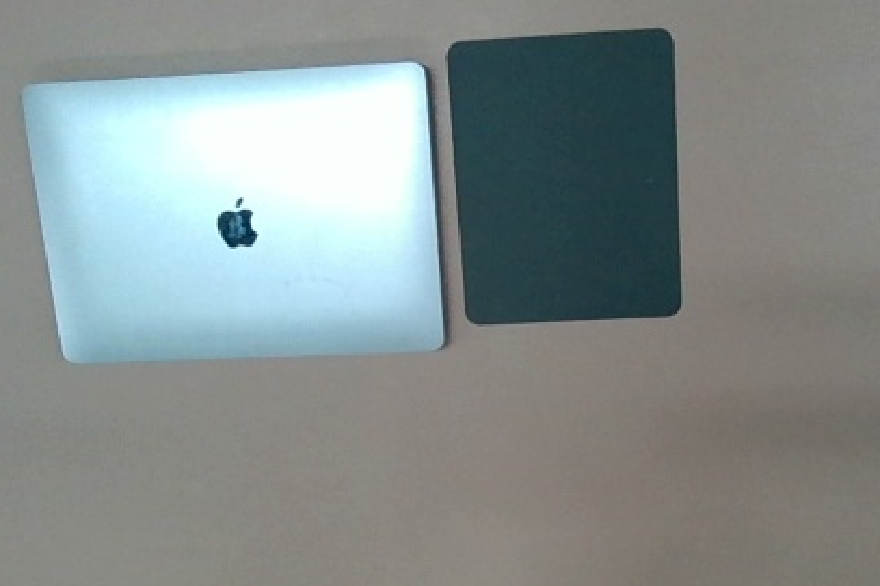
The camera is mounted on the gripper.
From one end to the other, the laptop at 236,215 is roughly 31 centimetres.
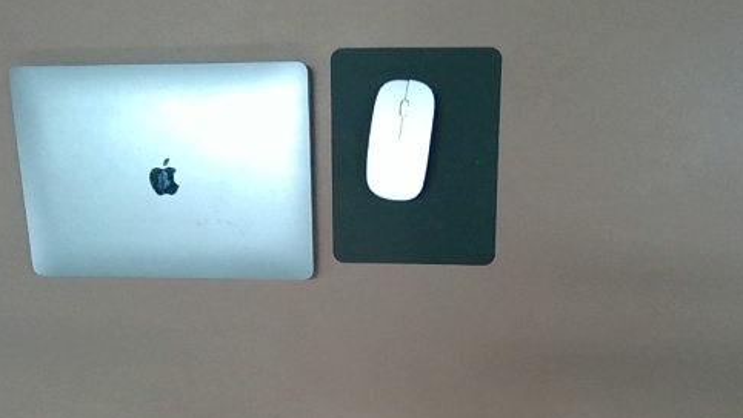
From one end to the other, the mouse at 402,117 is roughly 11 centimetres.
